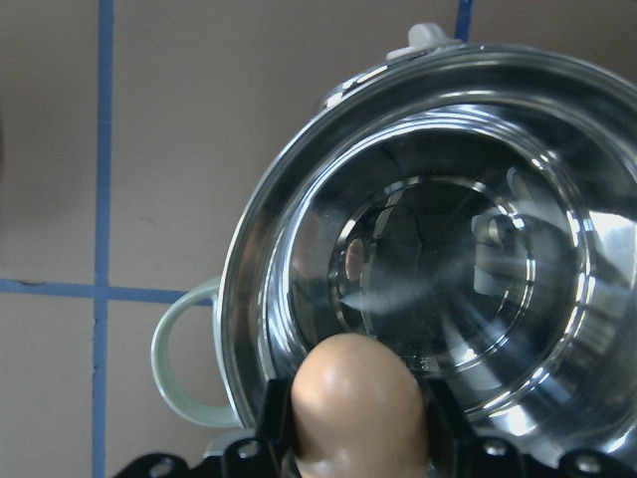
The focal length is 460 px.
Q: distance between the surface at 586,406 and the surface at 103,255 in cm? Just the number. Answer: 32.9
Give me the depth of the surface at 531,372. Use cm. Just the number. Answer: 29.2
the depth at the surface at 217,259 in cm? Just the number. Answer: 33.7
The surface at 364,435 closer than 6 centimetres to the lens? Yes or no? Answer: No.
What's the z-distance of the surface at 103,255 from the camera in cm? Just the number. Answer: 33.5
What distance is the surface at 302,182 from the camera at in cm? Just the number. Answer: 21.8
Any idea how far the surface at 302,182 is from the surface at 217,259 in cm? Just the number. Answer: 14.3
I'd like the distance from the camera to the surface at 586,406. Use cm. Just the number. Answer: 26.0
